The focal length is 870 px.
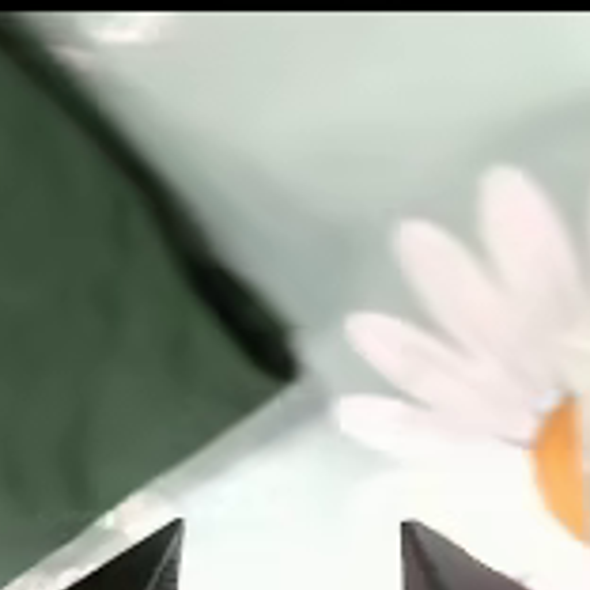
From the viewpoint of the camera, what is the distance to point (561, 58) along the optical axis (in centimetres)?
15.1

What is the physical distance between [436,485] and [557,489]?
29 mm

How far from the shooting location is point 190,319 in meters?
0.218

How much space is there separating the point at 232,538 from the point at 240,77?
131 millimetres

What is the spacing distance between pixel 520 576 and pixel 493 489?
24 mm

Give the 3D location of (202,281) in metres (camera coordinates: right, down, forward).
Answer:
(-0.022, -0.003, 0.211)

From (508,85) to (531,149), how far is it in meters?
0.012

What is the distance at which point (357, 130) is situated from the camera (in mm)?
176

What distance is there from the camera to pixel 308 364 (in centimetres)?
20.5

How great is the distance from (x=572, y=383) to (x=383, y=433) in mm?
47

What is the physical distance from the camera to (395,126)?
0.563 feet

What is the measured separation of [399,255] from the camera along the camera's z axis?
18.1 cm

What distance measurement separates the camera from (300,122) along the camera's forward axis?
181mm

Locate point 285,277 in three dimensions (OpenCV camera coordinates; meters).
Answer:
(-0.002, -0.004, 0.198)

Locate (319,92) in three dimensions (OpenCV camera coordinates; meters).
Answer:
(0.005, -0.040, 0.177)

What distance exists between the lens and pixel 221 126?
191mm

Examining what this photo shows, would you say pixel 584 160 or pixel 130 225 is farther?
pixel 130 225

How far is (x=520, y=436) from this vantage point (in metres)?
0.184

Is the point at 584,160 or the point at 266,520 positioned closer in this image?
the point at 584,160

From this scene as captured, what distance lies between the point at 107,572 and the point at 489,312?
3.55 inches
